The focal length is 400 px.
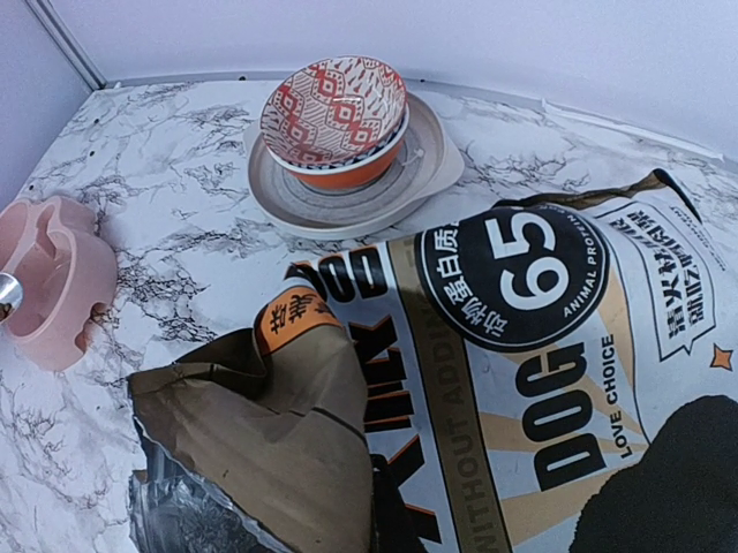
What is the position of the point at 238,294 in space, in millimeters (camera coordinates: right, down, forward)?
(-103, 18, 326)

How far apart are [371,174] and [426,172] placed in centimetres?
5.7

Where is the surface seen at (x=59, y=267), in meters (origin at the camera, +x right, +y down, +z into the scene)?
(-0.354, -0.006, 0.377)

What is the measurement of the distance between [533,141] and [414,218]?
0.483ft

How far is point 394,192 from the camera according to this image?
331mm

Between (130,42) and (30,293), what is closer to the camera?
(30,293)

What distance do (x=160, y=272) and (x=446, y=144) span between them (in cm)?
29.1

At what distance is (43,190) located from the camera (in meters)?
0.481

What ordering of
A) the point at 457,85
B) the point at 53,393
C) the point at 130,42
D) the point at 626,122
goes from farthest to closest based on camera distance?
the point at 130,42
the point at 457,85
the point at 626,122
the point at 53,393

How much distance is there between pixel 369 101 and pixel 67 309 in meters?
0.341

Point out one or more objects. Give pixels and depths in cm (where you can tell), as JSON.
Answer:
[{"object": "pale saucer", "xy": [427, 174], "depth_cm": 33.1}, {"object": "orange patterned bowl", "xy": [334, 115], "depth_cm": 34.0}, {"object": "brown-and-white printed dog-food bag", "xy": [507, 346]}]

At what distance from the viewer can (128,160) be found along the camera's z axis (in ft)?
1.479

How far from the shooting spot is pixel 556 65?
33.9 cm

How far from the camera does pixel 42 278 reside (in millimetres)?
367

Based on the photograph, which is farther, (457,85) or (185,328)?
(457,85)

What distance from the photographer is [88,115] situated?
1.805 ft

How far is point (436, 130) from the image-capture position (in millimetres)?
341

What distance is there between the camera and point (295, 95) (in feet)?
1.057
